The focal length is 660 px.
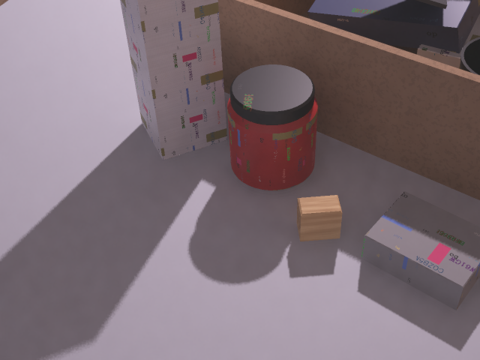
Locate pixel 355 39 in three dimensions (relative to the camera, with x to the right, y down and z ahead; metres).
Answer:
(0.104, -0.126, 0.590)

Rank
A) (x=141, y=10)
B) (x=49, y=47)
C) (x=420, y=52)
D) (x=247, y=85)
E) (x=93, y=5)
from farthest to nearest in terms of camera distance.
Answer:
(x=93, y=5)
(x=49, y=47)
(x=420, y=52)
(x=247, y=85)
(x=141, y=10)

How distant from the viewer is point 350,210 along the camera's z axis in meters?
0.602

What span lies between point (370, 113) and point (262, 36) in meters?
0.133

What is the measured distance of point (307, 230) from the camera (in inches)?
22.27

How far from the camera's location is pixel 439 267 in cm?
51.2

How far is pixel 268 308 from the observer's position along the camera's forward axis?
526mm

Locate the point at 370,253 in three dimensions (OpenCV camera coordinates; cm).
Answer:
(10.9, 6.1, 54.7)

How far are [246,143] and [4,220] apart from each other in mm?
236

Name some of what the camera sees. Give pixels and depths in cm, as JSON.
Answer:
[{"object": "block", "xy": [319, 217], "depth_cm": 55.6}]

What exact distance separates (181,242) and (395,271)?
18.5 centimetres

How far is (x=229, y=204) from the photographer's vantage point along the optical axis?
61.3cm

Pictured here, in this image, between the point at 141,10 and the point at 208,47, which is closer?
the point at 141,10

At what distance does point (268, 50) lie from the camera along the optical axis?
663 mm

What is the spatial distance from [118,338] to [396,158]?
1.024 ft

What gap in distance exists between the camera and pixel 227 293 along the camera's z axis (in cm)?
53.9

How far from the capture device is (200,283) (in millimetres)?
548

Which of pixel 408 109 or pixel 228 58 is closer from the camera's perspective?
pixel 408 109
